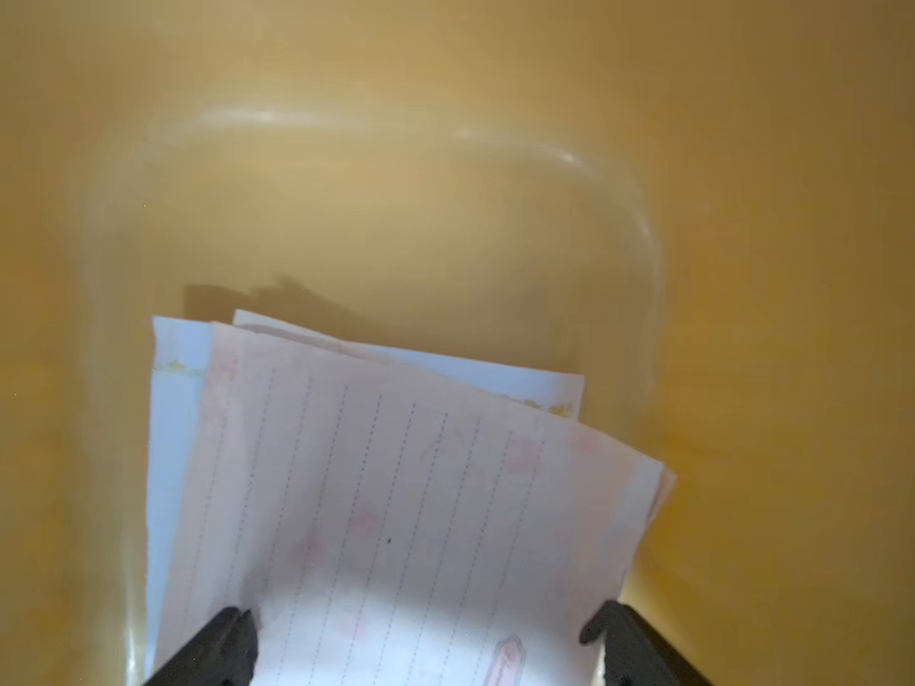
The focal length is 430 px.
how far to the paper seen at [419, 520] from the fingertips 0.9 inches
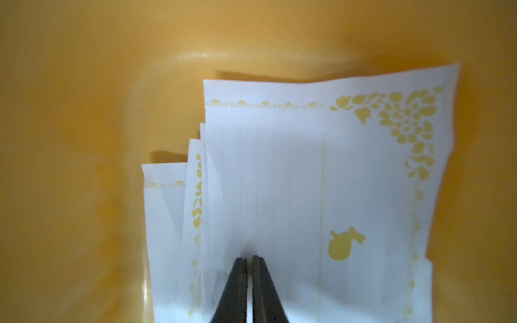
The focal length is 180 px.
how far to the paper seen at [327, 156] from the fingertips 2.6 inches
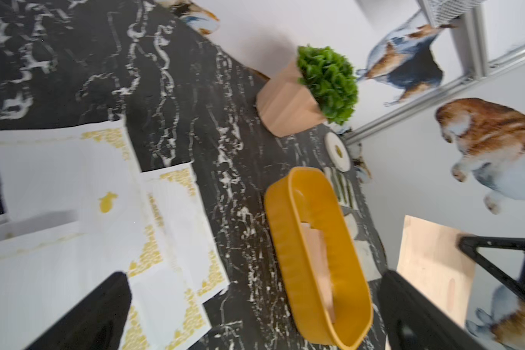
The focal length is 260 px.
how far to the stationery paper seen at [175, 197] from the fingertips 8.6 inches
